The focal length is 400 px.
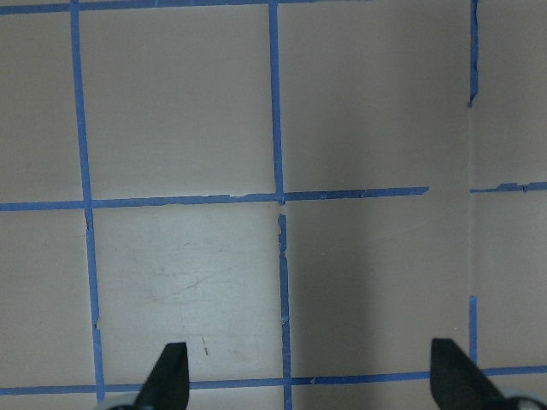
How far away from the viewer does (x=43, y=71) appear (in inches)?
19.09

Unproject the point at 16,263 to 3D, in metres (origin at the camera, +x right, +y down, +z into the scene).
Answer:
(-0.329, 0.072, 0.501)

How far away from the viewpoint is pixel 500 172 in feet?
1.63

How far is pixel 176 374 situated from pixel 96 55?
0.47 meters

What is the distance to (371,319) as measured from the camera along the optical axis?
0.51 m

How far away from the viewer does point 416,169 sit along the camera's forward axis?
19.55 inches

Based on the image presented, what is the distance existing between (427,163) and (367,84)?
0.12 meters

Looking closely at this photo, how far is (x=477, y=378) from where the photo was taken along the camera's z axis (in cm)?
11.5

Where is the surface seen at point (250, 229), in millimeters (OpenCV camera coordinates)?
(-32, 29, 500)

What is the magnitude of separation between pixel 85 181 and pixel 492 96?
1.696 ft

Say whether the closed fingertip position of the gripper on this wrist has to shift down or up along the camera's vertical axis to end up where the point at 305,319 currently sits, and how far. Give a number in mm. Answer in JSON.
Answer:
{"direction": "down", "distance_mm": 88}

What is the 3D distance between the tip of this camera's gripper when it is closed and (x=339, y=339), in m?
0.38

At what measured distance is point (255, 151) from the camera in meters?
0.49

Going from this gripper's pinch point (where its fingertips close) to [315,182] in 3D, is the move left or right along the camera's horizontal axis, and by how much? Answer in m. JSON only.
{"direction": "right", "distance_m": 0.038}

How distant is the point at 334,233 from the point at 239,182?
5.35 inches

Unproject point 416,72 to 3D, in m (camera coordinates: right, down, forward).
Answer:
(0.173, -0.166, 0.488)

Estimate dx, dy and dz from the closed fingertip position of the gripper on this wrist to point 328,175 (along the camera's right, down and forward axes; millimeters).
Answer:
(54, -96, 336)

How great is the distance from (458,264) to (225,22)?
41.9cm

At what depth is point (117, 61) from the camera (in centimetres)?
48.5

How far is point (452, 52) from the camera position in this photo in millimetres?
487

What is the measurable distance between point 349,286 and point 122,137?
0.34 metres

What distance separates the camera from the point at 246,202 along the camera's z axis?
0.50m
